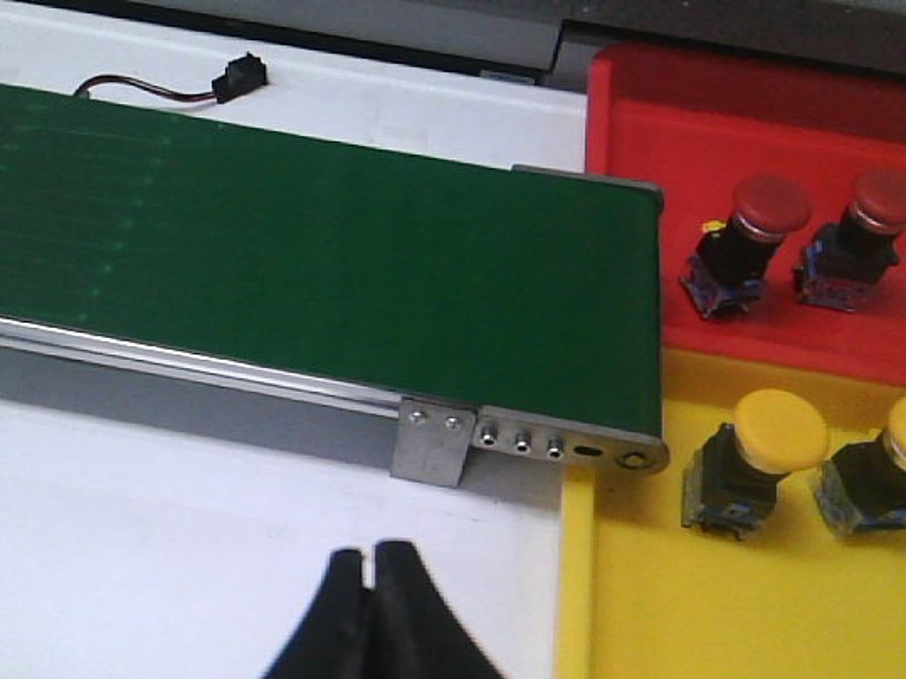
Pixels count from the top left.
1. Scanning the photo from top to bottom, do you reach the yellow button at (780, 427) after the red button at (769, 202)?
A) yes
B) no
A
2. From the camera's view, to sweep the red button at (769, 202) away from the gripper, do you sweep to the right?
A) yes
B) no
A
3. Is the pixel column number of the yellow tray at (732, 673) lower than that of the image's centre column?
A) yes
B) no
B
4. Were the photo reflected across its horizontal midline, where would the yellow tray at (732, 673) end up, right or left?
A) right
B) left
A
